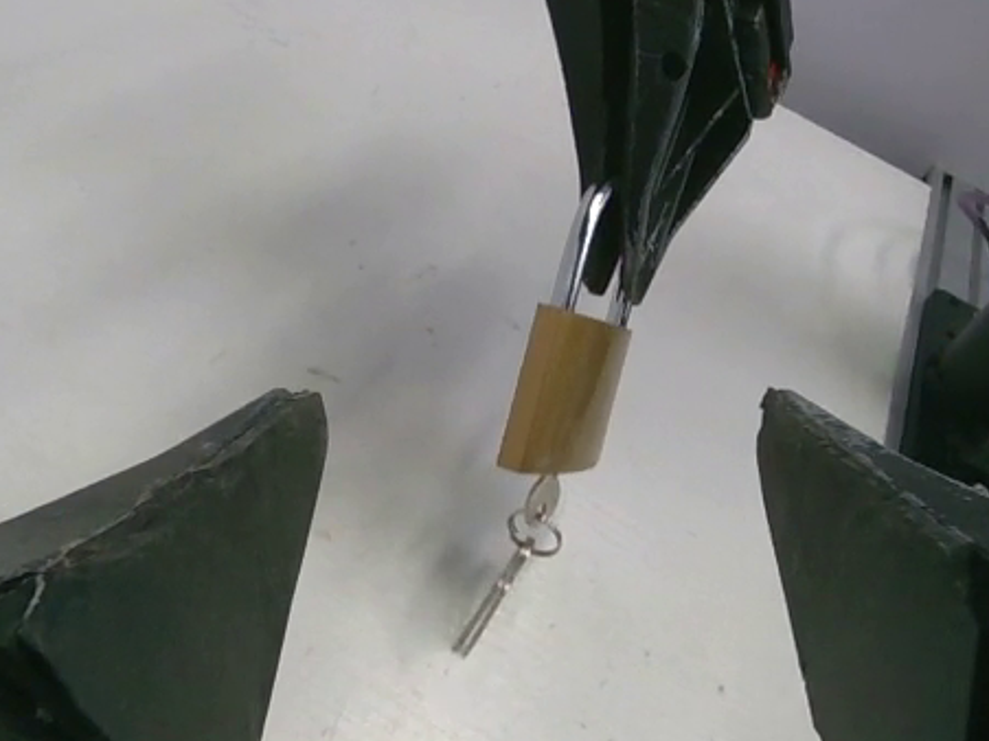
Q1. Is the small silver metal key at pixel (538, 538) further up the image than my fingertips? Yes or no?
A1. No.

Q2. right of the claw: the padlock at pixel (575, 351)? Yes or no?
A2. yes

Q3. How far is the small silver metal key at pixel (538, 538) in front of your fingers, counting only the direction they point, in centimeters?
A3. 5.3 cm more.

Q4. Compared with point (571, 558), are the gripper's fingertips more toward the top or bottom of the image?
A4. The gripper's fingertips are closer to the top edge than point (571, 558).

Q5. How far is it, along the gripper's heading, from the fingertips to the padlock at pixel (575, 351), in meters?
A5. About 0.075 m, forward only.

